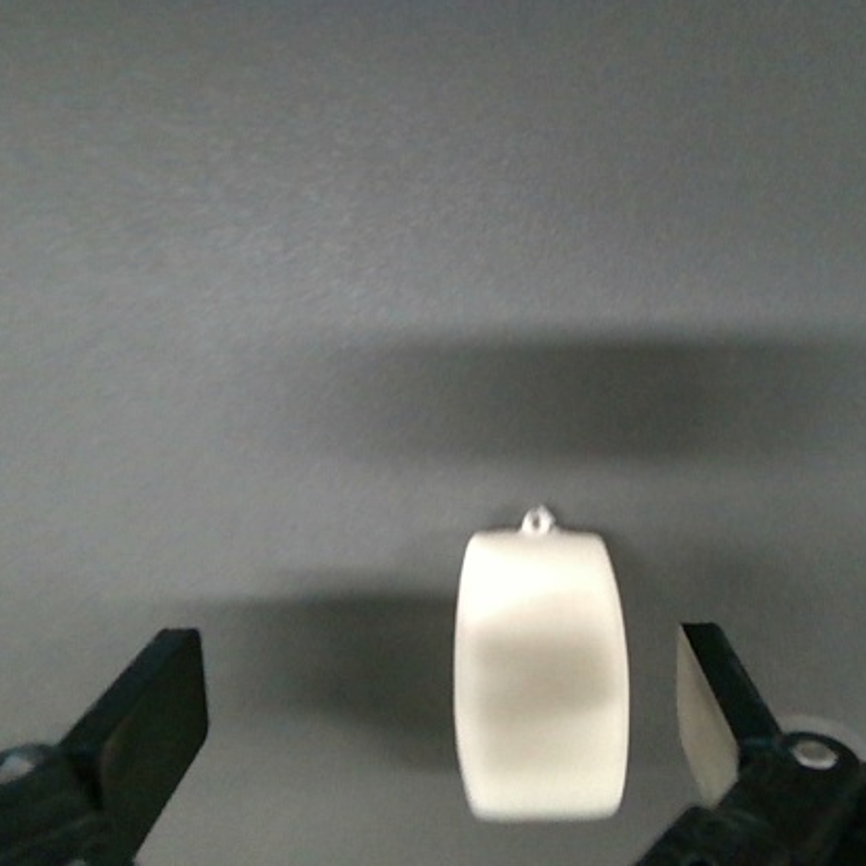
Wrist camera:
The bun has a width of 3.7 centimetres.
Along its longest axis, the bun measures 6.9 centimetres.
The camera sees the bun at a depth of 17.0 centimetres.
